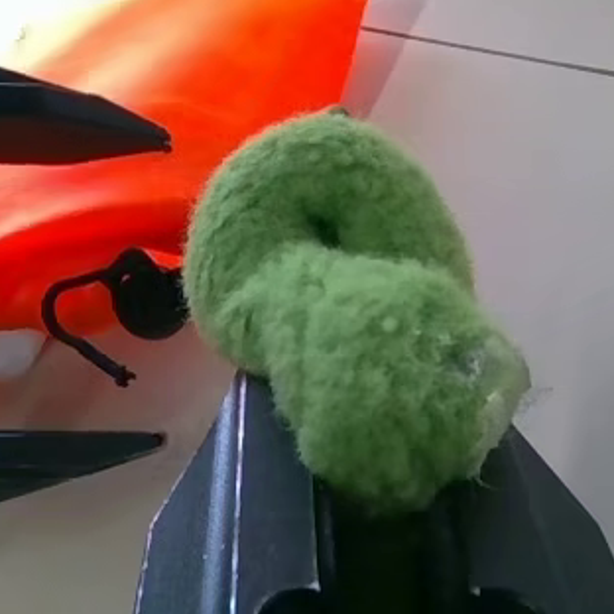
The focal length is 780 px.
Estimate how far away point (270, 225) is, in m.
0.084
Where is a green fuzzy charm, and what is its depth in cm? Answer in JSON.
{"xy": [327, 258], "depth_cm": 7.8}
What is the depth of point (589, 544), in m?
0.062
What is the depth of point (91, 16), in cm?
27.9
